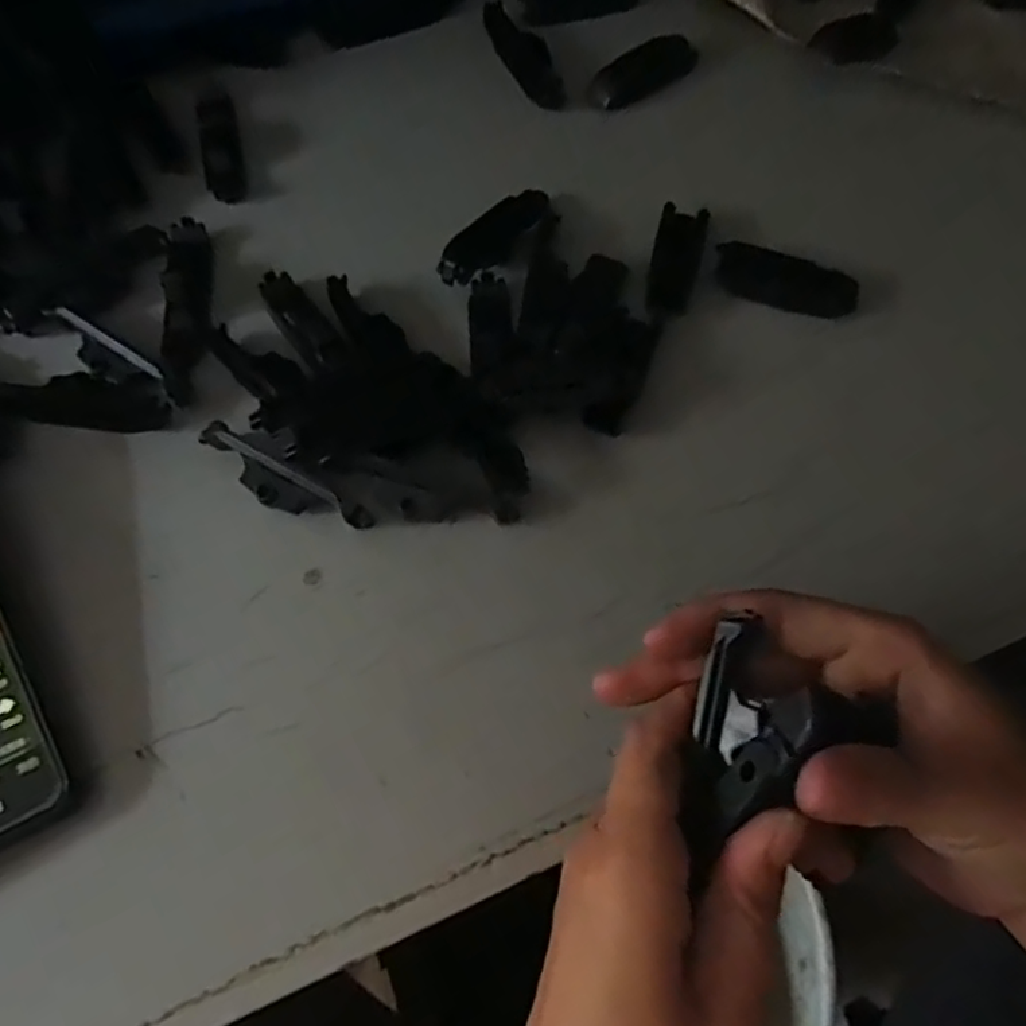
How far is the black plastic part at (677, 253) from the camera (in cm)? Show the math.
Opposite edges: (686, 213), (662, 318)
True span ≈ 5.1 cm
Apparent span = sqrt((686 - 662)^2 + (318 - 213)^2) = 108 px
Focal length ≈ 780 px
Distance = focal length * true span / apparent span = 780 * 5.1 / 108 = 36.8 cm
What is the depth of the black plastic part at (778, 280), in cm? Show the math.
Opposite edges: (716, 264), (858, 303)
True span ≈ 6.8 cm
Apparent span = sqrt((858 - 716)^2 + (303 - 264)^2) = 147 px
Distance = focal length * true span / apparent span = 780 * 6.8 / 147 = 36.1 cm
